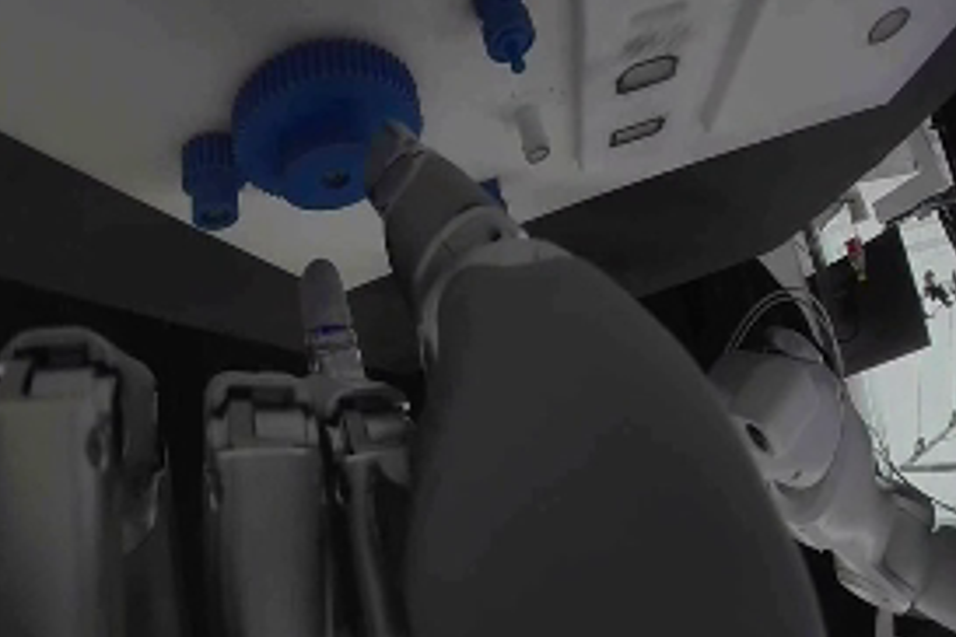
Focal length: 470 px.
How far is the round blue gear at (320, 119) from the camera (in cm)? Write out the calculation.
Real span: about 5.0 cm
Edges: (264, 187), (379, 50)
Span in pixels = sqrt((379 - 264)^2 + (187 - 50)^2) = 179 px
Distance from the camera = focal length * real span / span in pixels = 470 * 5.0 / 179 = 13.1 cm
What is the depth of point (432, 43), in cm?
13.2
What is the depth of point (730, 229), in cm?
41.9
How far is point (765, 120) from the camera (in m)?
0.207
